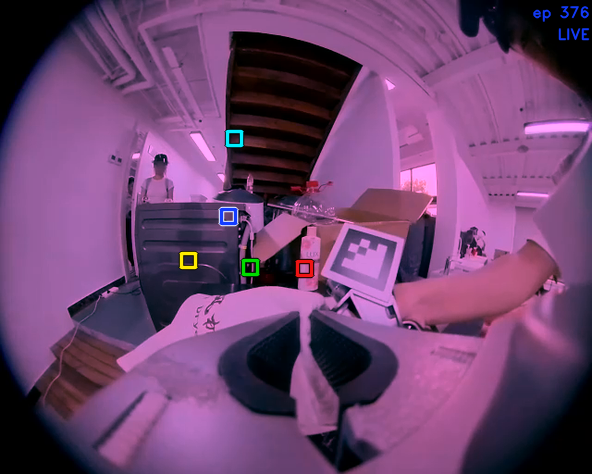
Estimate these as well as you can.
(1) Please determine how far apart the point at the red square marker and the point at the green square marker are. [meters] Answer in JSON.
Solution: {"answer_m": 0.322}
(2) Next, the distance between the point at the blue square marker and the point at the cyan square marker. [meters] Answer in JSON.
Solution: {"answer_m": 1.577}
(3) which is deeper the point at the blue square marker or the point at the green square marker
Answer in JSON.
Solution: {"answer": "point at the green square marker"}
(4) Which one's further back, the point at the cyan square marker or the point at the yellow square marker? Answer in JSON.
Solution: {"answer": "point at the cyan square marker"}
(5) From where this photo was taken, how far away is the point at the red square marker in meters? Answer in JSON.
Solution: {"answer_m": 0.442}
